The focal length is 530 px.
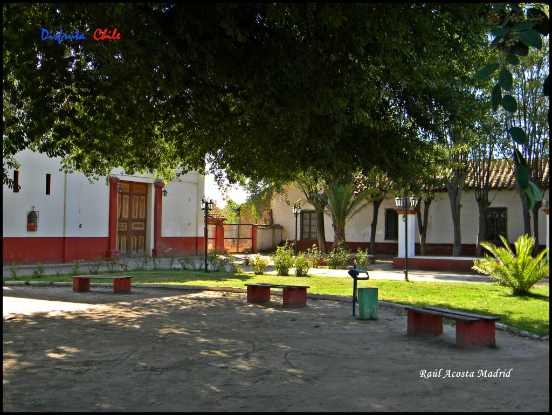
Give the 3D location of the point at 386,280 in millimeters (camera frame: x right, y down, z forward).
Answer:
(3238, 2135, 15602)

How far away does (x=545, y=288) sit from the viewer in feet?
42.2

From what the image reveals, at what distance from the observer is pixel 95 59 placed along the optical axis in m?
7.58

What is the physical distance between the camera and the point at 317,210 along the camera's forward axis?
27031 mm

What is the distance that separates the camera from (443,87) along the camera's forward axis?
945 centimetres

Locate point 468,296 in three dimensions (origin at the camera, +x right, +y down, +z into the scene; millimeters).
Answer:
(4223, 1955, 11695)

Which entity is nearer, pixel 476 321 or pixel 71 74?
pixel 476 321

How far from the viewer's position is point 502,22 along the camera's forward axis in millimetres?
2936

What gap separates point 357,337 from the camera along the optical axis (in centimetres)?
728

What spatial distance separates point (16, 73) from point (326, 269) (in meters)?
14.6

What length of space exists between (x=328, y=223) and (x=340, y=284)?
739 inches

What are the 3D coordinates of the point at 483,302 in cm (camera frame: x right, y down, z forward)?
(416, 191, 1071)

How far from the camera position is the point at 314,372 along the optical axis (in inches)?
213

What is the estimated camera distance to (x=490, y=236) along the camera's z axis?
91.8ft

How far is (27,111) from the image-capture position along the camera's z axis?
314 inches

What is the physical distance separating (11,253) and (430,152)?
15678 mm

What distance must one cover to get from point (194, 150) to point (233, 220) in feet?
141

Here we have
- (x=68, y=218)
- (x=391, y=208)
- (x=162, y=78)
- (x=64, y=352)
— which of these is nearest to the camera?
(x=64, y=352)

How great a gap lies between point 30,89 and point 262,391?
5.55m

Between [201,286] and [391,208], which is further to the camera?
[391,208]

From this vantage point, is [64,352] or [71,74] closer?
[64,352]

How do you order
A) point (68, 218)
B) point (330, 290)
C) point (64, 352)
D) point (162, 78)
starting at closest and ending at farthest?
1. point (64, 352)
2. point (162, 78)
3. point (330, 290)
4. point (68, 218)

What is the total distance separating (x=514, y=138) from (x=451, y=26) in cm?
604
